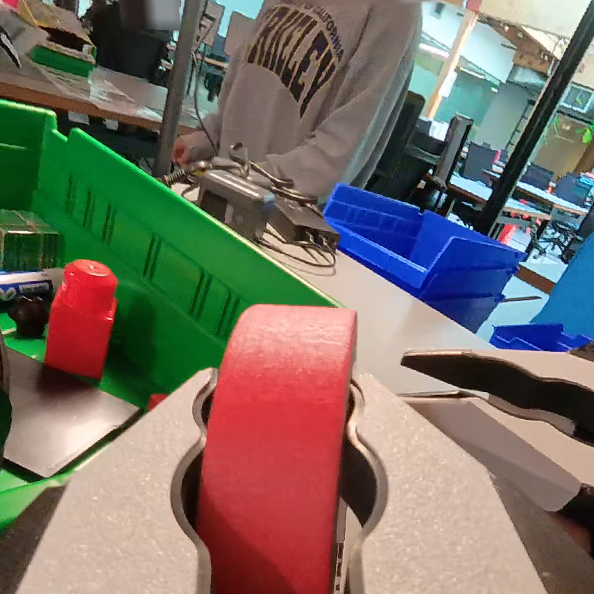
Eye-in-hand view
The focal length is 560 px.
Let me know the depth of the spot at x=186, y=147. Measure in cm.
About 140.6 centimetres.
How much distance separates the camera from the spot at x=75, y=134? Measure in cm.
About 38.8 centimetres.
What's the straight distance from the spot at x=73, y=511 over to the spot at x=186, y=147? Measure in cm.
roughly 139.0 centimetres
